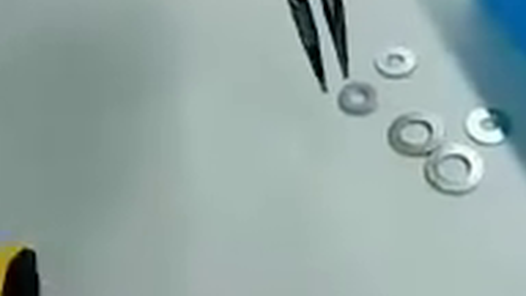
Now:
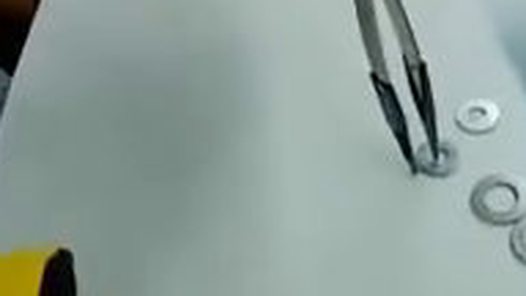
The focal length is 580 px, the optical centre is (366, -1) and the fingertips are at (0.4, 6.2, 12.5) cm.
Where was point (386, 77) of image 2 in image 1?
out of view
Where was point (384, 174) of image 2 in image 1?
[305, 114]
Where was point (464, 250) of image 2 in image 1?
[381, 183]
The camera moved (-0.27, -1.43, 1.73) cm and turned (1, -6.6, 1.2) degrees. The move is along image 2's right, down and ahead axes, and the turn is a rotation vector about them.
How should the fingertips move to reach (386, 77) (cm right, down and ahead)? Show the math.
In image 1: out of view, so can't triangulate
Depth ≈ 16.4 cm
Right of the camera = (x - centre x) × depth / focal length = (386 - 366) × 16.4 / 580 = 0.6 cm
Down from the camera = (y - centre y) × depth / focal length = (77 - (-1)) × 16.4 / 580 = 2.2 cm
From the fingertips = (right, down, depth) - fingertips = (0.6, 2.2, 16.4) - (0.4, 6.2, 12.5) = (0.2, -4.0, 3.9) cm
Would closing now pinch that exact spot? no
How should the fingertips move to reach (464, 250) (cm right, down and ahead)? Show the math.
In image 1: (381, 183)
Lens distortion: too large to triangulate
Depth ≈ 16.5 cm
Right of the camera ≈ 3.0 cm
Down from the camera ≈ 7.7 cm
From the fingertips = (right, down, depth) - fingertips = (3.0, 7.7, 16.5) - (0.4, 6.2, 12.5) = (2.6, 1.5, 4.0) cm
Would closing now pinch that exact spot? no
